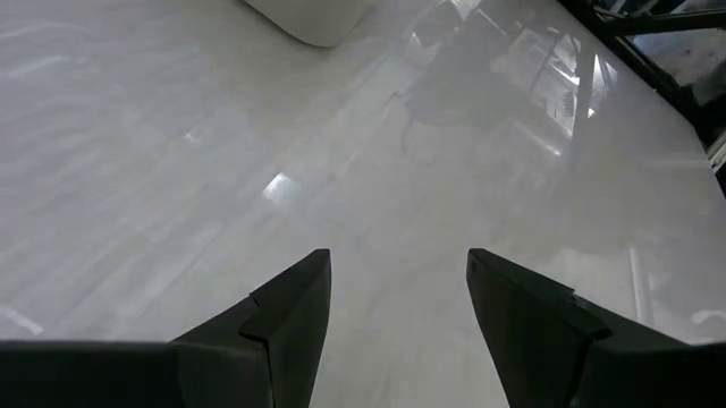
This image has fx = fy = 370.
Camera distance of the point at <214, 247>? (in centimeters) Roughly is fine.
13 cm.
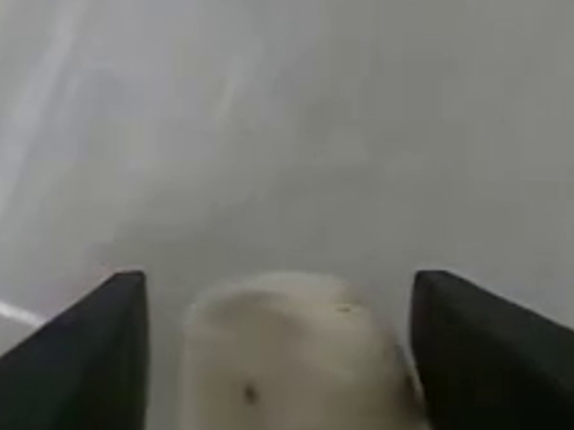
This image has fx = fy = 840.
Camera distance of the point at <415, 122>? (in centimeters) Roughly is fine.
13 cm.
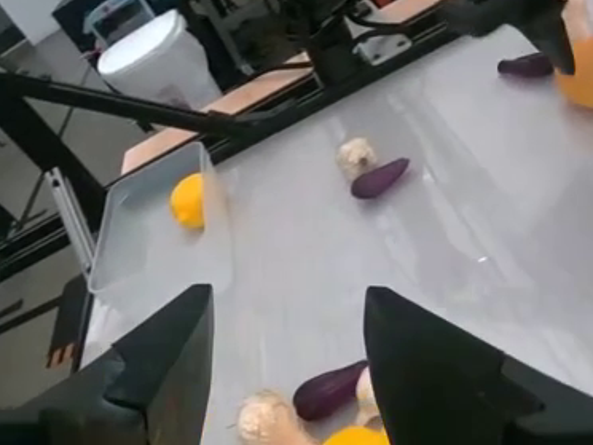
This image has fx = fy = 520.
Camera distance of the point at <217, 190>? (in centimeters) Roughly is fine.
56 cm.
